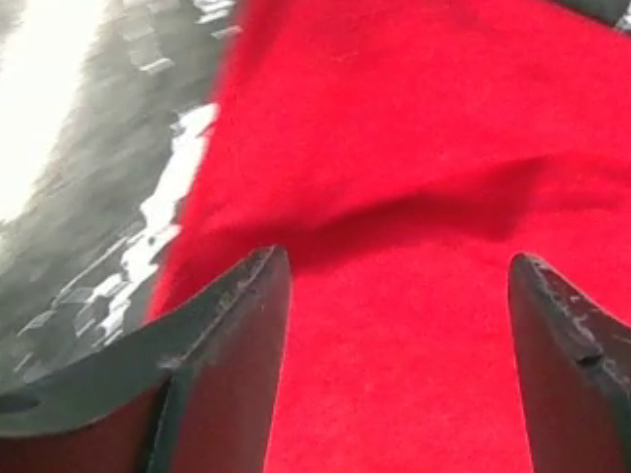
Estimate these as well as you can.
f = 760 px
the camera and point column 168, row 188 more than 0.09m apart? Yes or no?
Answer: yes
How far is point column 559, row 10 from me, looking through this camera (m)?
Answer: 0.213m
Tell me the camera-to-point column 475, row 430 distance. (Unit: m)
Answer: 0.269m
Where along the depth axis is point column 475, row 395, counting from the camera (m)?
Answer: 0.264m
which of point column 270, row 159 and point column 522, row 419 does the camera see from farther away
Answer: point column 522, row 419
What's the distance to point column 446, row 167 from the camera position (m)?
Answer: 0.230m
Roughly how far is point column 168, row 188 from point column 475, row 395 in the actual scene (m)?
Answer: 0.125m
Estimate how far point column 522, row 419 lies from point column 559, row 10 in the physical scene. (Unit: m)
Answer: 0.143m
